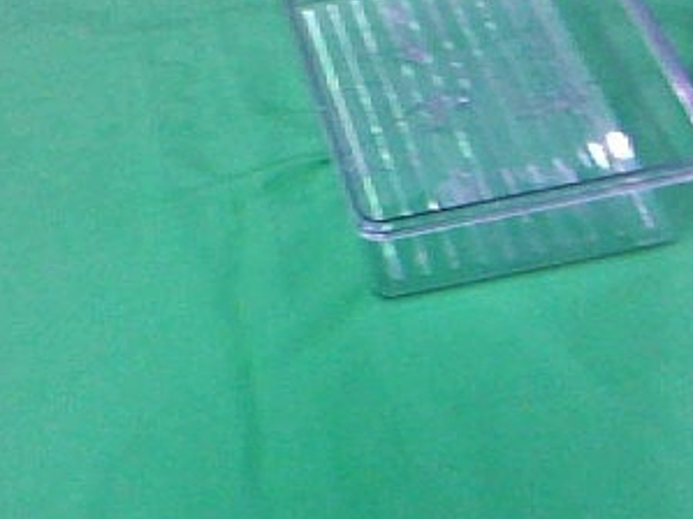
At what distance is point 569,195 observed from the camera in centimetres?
39.5

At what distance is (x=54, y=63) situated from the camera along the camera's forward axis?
1.692 ft

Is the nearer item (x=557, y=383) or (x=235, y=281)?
(x=557, y=383)

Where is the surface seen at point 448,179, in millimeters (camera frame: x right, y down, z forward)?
(41, -32, 465)

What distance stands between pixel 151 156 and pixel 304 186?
67 mm

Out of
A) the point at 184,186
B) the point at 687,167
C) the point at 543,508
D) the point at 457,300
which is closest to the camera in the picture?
the point at 543,508

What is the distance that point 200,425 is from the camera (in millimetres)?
398

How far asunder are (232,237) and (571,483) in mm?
161

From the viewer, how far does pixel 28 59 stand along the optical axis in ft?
1.70

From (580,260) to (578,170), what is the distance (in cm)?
4.7

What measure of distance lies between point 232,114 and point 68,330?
12.5 cm

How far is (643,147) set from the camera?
46.4 centimetres

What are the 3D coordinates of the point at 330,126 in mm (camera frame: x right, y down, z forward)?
(-6, -49, 426)

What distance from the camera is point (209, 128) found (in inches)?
19.20

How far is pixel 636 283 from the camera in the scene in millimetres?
431

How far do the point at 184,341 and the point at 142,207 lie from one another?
70mm

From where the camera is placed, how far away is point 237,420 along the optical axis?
1.308ft

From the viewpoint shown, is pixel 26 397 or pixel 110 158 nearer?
pixel 26 397

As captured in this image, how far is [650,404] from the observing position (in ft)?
1.31

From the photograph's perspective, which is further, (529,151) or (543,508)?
(529,151)

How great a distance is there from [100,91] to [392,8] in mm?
138

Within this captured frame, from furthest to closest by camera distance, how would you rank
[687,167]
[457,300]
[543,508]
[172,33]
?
[172,33] → [457,300] → [687,167] → [543,508]

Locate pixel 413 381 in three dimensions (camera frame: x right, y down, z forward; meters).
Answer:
(0.024, 0.043, 0.407)
